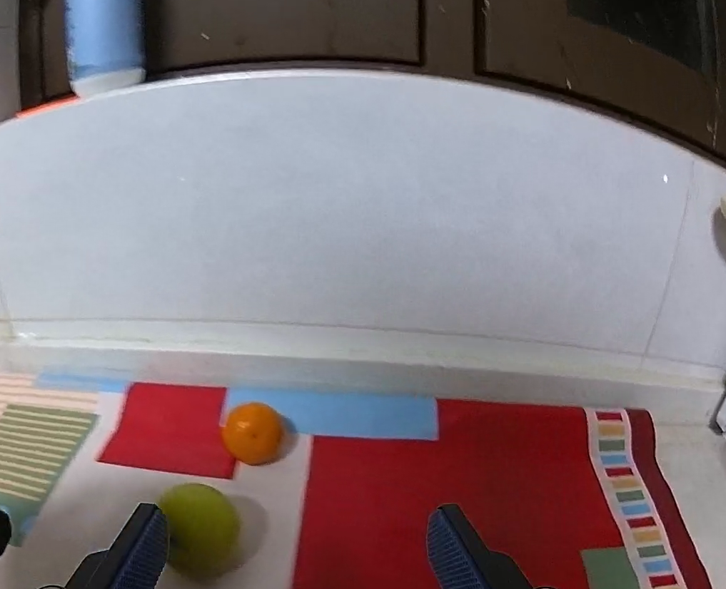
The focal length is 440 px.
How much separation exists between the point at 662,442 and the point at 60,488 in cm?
48.9

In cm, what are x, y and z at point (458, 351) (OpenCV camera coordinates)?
(7.4, 4.2, 33.4)

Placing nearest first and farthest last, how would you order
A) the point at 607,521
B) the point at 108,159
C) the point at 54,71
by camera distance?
1. the point at 607,521
2. the point at 108,159
3. the point at 54,71

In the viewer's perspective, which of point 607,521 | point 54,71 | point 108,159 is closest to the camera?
point 607,521

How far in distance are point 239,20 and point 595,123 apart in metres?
0.276

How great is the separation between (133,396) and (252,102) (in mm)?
239

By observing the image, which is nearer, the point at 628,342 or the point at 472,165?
the point at 472,165

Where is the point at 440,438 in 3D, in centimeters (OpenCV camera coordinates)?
(5.6, 9.9, 29.5)

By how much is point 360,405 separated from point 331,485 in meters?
0.073

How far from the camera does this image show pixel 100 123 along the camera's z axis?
0.263 meters

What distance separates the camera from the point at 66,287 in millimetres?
312

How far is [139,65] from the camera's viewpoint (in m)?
0.280

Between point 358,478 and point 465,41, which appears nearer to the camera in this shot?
point 358,478

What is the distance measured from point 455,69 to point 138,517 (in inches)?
14.11

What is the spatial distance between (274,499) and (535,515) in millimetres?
168

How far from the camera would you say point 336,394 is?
0.325m

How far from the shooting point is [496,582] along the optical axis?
0.241 feet

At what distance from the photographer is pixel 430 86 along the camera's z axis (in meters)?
0.265

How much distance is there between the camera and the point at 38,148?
0.264 metres

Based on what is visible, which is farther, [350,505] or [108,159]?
[108,159]

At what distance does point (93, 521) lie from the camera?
203 millimetres

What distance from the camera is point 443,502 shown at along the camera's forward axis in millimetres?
248

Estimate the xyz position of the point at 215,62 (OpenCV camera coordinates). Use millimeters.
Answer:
(-110, -198, 314)
